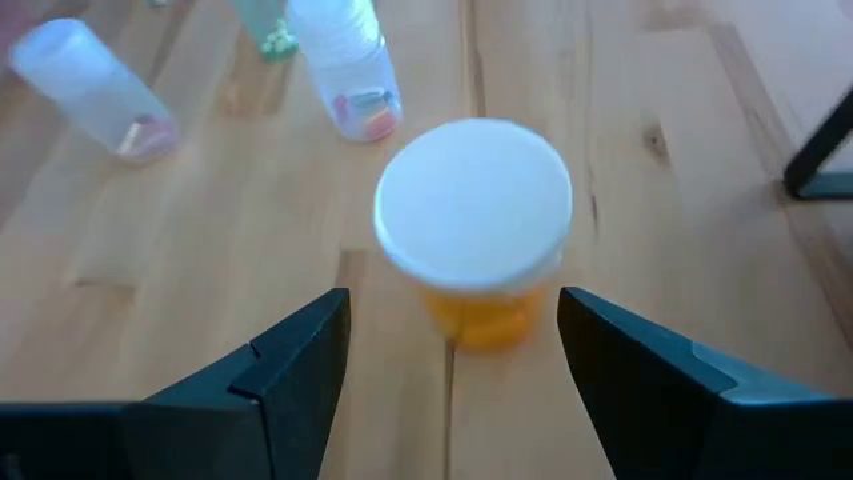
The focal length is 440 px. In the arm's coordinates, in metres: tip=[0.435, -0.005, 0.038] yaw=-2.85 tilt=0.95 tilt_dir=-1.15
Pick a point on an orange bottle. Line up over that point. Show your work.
Orange bottle: pixel (475, 240)
Spot straight below the gripper: (480, 367)
Error right in the image ≈ 0.003 m
Error up in the image ≈ 0.018 m
Image right, in the arm's axes = (cos(yaw), sin(yaw)) = (cos(-2.85), sin(-2.85)) = (-0.958, -0.287)
Image up, in the arm's axes = (-sin(yaw), cos(yaw)) = (0.287, -0.958)
Move = error right × image right + error up × image up = 0.003 × (-0.958, -0.287) + 0.018 × (0.287, -0.958) = (0.002, -0.018) m
New position = tip + move = (0.435, -0.005) + (0.002, -0.018) = (0.437, -0.023) m
Distance to move = √(0.002² + (-0.018)²) = 0.018 m
Lined up already (within 0.02 m)? 0.018 < 0.02, so yes
